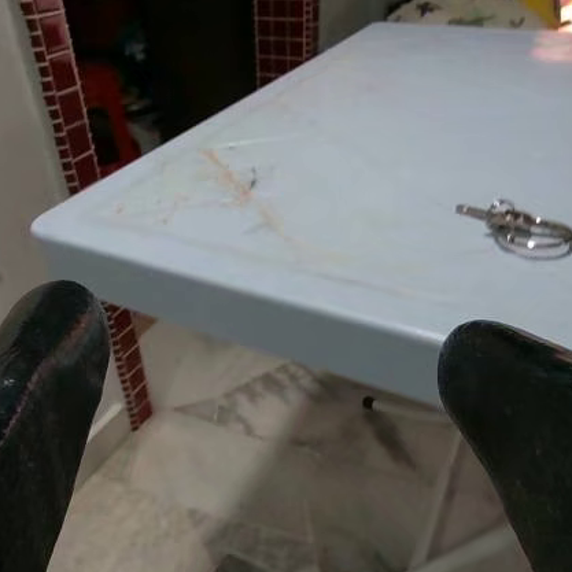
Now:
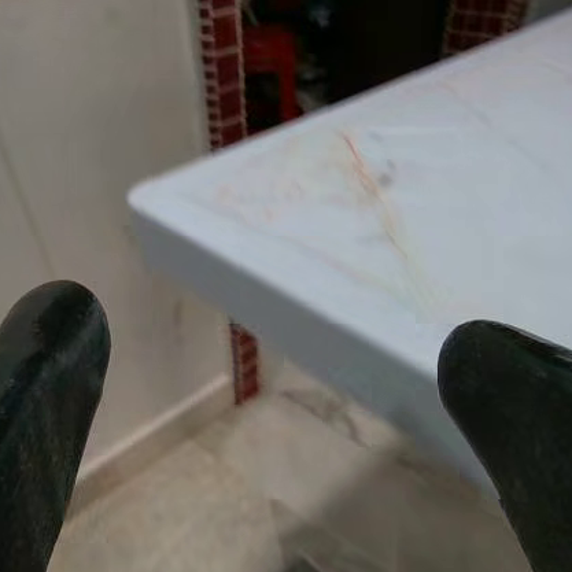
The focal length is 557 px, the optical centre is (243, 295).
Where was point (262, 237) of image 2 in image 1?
[167, 242]
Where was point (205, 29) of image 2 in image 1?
[42, 71]
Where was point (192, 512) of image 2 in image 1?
[113, 543]
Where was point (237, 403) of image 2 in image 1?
[135, 429]
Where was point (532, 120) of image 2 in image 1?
[351, 122]
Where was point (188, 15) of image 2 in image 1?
[24, 59]
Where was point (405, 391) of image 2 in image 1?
[313, 333]
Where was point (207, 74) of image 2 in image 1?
[52, 113]
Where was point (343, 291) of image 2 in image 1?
[248, 270]
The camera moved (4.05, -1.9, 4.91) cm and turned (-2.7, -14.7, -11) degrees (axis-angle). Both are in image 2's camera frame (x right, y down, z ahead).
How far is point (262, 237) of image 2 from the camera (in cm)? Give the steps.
Match in image 1: (167, 242)
Lens distortion: small
With the camera's turn undone = (167, 242) rotated by (2.7, 14.7, 11) degrees = (324, 216)
Disparity in x = 324 - 262 = 62 px
Pixels from centre = 324 - 243 = 81 px
Depth = (focal length * move right - pixels from centre * move ahead) / disparity = (557 * 4.05 - 81 * 4.91) / 62 = (2255.85 - 397.71) / 62 = 1858.14 / 62 = 30.0 cm
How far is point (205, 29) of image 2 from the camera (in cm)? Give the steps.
Match in image 1: (42, 71)
Lens distortion: small
With the camera's turn undone = (42, 71) rotated by (2.7, 14.7, 11) degrees = (236, 31)
Disparity in x = 236 - 205 = 31 px
Pixels from centre = 236 - 243 = -7 px
Depth = (focal length * move right - pixels from centre * move ahead) / disparity = (557 * 4.05 - (-7) * 4.91) / 31 = (2255.85 - (-34.37)) / 31 = 2290.22 / 31 = 73.9 cm
